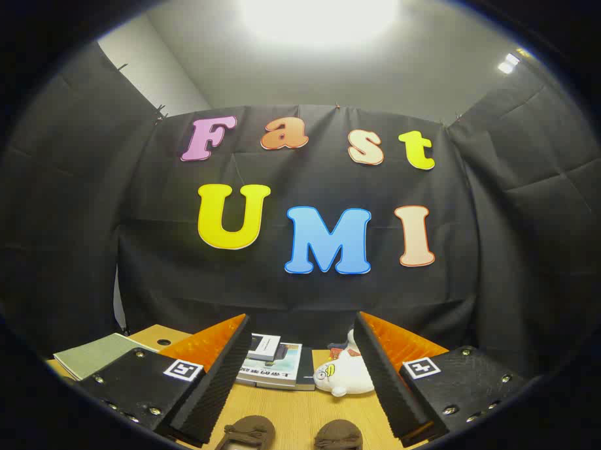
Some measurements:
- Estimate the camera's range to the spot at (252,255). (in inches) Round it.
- about 35 inches
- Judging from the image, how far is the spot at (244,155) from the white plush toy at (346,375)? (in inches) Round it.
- about 42 inches
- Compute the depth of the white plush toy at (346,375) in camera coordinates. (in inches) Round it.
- about 15 inches
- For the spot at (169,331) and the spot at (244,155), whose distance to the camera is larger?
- the spot at (244,155)
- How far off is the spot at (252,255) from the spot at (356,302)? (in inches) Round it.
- about 20 inches
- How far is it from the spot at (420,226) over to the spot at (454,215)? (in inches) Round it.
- about 9 inches
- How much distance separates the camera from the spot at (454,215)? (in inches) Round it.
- about 34 inches
